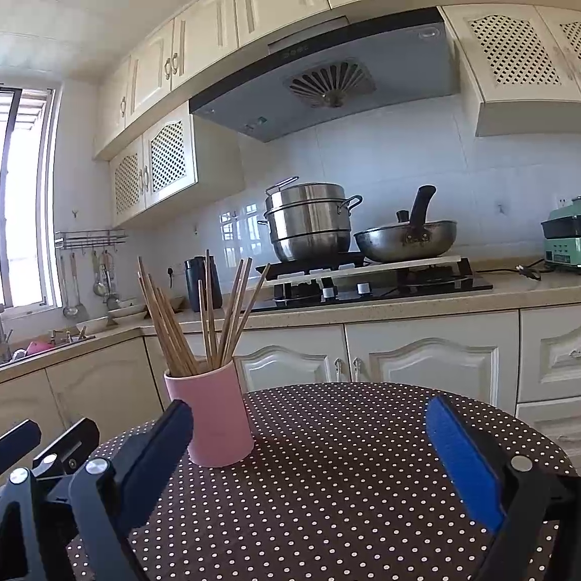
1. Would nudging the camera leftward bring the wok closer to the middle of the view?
No.
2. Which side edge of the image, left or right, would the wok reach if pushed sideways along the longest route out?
Left.
